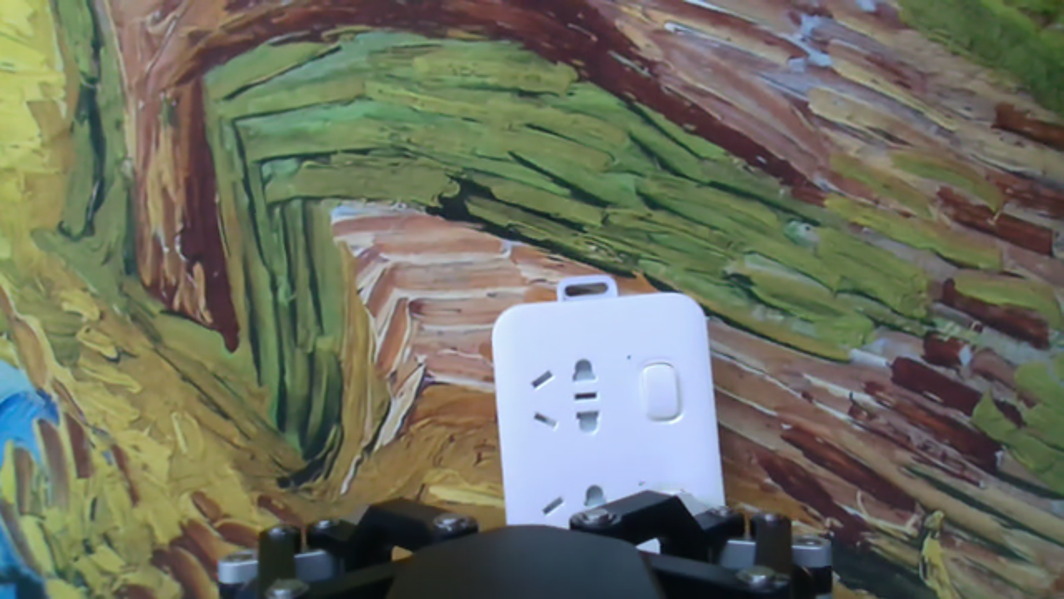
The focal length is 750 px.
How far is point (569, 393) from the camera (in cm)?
24.4
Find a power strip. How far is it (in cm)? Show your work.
Pixel: (604, 376)
Opposite edges: (498, 409), (713, 388)
Size in the image = sqrt((713 - 498)^2 + (409 - 388)^2) = 216 px
True size ≈ 7.1 cm
Depth = focal length * true size / size in the image = 750 * 7.1 / 216 = 24.7 cm
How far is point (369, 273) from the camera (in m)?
0.27
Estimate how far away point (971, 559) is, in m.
0.28
